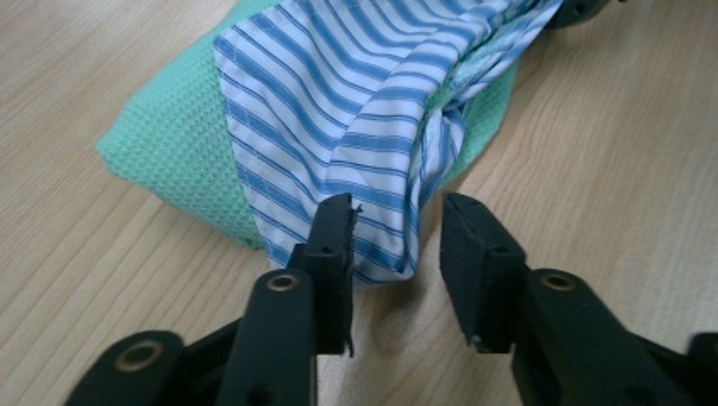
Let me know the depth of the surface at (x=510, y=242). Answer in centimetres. 7.3 cm.
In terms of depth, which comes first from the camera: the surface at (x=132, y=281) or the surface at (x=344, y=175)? The surface at (x=344, y=175).
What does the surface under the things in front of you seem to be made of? Wood or wood-effect laminate
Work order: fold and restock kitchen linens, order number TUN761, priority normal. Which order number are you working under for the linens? TUN761
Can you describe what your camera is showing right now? I see a striped cloth lying over a green textured cloth on a light wood-grain surface, with two black gripper fingers in the foreground.
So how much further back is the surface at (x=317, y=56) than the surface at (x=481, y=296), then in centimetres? 6.3 cm.
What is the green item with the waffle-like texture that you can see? A folded cloth
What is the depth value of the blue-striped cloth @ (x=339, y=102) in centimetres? 13.2 cm.
